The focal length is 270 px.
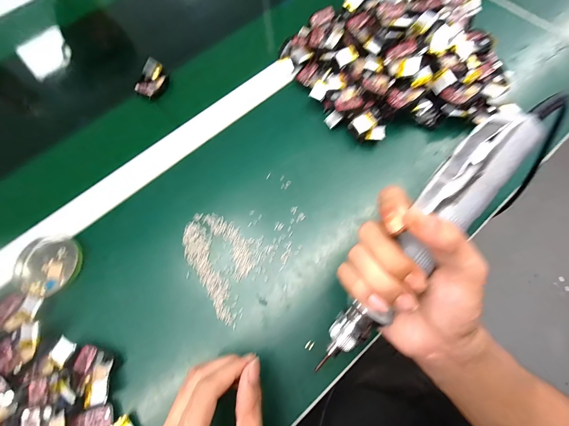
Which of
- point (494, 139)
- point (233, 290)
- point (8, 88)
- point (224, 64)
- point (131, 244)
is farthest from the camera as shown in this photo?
point (224, 64)

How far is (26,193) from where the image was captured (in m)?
0.584

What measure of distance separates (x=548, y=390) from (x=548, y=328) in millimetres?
1027

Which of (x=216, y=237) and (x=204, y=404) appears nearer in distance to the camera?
(x=204, y=404)

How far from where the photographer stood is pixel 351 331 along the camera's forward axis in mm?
183

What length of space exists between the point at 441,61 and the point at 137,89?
0.390m

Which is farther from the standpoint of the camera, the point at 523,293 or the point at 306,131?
the point at 523,293

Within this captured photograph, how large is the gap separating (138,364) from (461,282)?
0.291 meters

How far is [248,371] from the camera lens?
200 mm

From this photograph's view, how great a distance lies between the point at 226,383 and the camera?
0.624ft

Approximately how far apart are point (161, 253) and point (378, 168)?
0.278 m

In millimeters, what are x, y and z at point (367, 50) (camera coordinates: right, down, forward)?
(101, -196, 326)

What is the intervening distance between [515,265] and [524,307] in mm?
153

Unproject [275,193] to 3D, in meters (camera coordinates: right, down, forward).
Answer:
(-0.010, -0.022, 0.314)

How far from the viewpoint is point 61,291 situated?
27.1 cm

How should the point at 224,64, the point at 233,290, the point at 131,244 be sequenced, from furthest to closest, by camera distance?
the point at 224,64, the point at 131,244, the point at 233,290

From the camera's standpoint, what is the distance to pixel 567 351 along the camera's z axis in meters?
0.912

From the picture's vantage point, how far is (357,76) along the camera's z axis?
1.081ft

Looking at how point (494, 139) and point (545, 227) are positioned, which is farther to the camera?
point (545, 227)

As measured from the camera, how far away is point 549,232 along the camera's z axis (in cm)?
137.6

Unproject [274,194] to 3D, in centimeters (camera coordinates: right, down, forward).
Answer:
(-1.1, -2.1, 31.3)

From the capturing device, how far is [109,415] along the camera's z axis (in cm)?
23.9

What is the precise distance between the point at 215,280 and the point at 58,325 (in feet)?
0.483
